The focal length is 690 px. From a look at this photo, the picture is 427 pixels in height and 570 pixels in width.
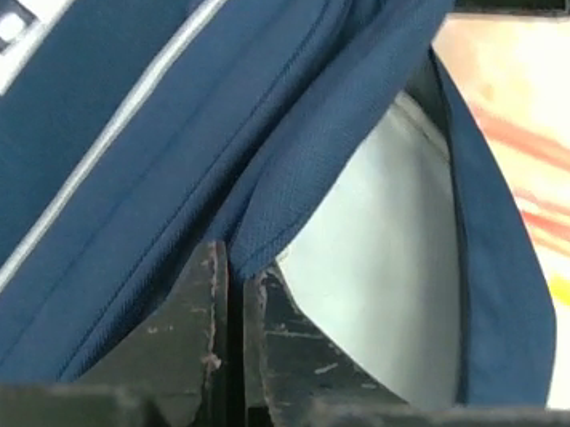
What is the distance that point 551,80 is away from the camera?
47.3 centimetres

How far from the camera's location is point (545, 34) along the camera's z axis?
1.569ft

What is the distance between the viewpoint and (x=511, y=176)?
0.458m

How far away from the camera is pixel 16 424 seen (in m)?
0.033

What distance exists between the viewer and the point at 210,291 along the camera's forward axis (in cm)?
11.3

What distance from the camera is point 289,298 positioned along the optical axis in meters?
0.112

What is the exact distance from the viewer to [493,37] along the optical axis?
0.473m

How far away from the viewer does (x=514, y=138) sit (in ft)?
1.515

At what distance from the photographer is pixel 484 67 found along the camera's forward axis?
0.468 meters

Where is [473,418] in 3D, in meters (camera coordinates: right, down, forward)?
(0.009, 0.010, 0.034)
